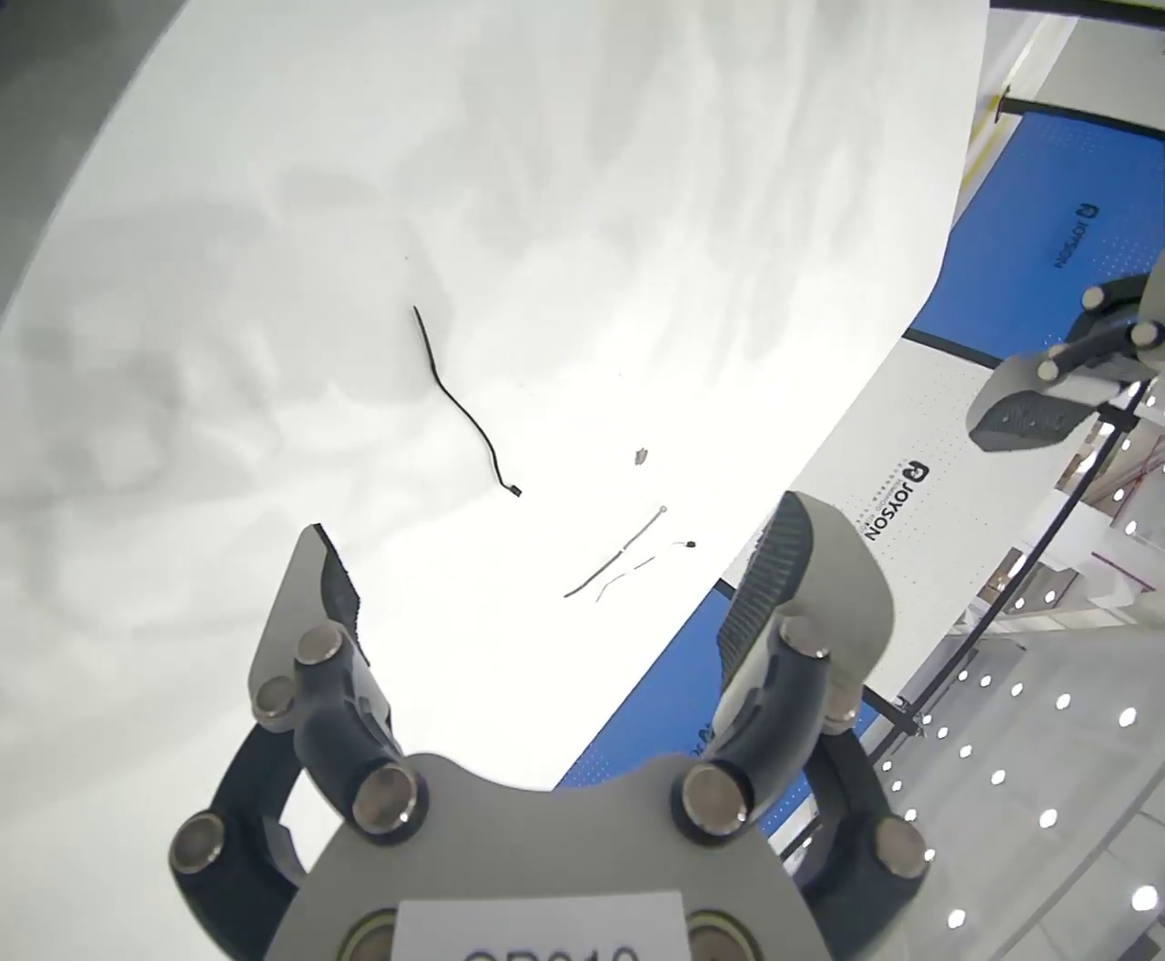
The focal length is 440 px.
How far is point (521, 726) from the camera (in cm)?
41.5
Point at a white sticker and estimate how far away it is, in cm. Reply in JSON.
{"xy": [612, 925], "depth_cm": 5.0}
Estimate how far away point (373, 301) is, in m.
0.129
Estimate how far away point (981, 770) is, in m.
3.746
